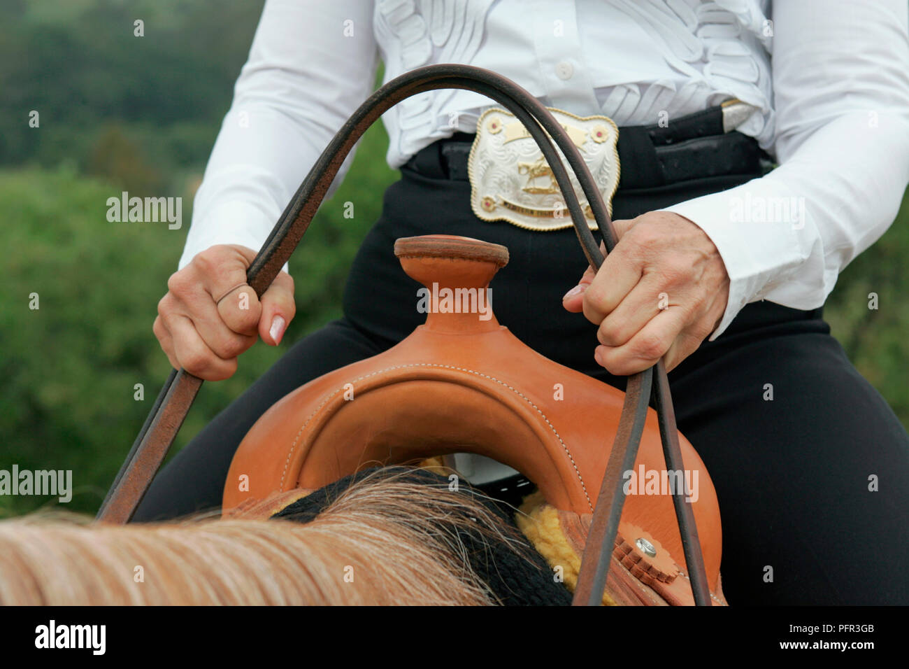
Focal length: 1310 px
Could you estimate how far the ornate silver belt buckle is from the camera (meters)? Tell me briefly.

About 0.904m from the camera.

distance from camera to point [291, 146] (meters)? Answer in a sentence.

Point [291, 146] sits about 1.056m away.

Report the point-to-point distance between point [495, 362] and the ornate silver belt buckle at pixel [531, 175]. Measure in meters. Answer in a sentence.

My estimate is 0.166m.

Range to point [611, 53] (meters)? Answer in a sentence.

Its depth is about 0.915m.

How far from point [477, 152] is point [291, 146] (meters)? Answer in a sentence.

I get 0.205m.

